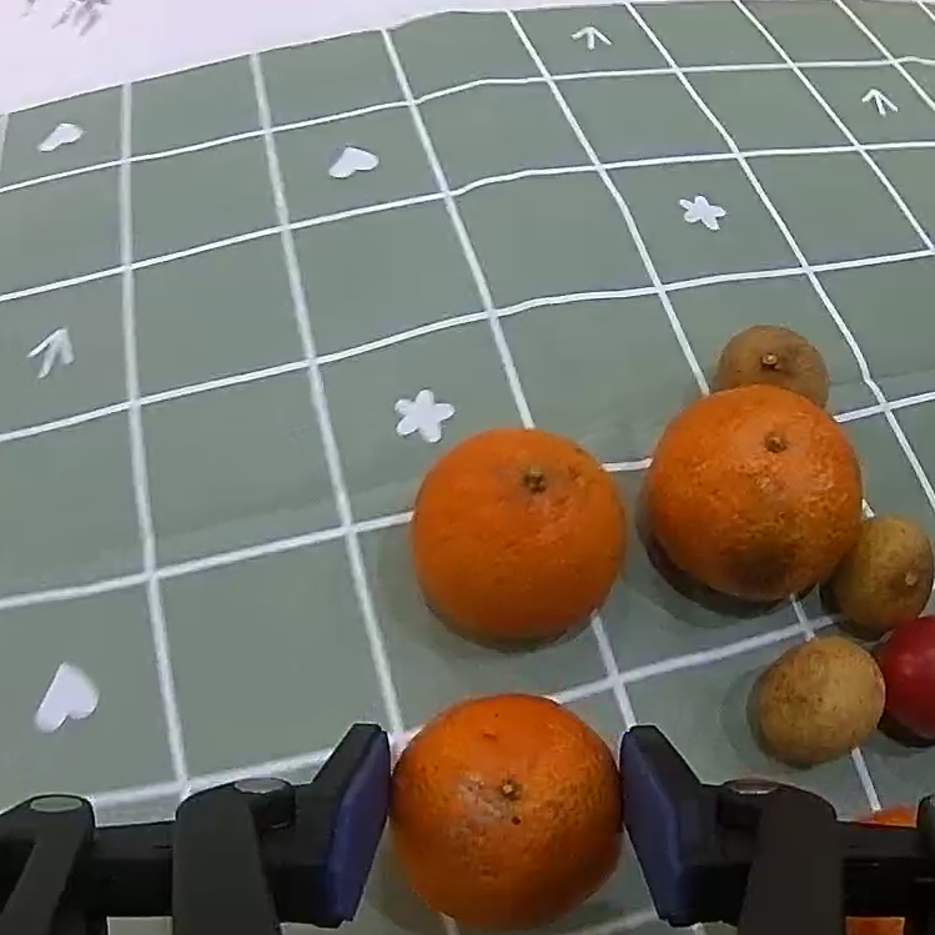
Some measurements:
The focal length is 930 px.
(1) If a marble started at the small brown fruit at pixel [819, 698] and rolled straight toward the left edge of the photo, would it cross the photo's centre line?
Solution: yes
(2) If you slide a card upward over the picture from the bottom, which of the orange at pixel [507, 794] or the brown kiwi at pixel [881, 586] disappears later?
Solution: the brown kiwi
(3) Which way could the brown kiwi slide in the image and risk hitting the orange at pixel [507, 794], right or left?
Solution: left
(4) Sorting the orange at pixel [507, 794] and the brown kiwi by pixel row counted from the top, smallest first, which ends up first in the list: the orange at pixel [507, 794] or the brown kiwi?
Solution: the brown kiwi
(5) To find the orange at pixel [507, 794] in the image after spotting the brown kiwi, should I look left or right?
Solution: left
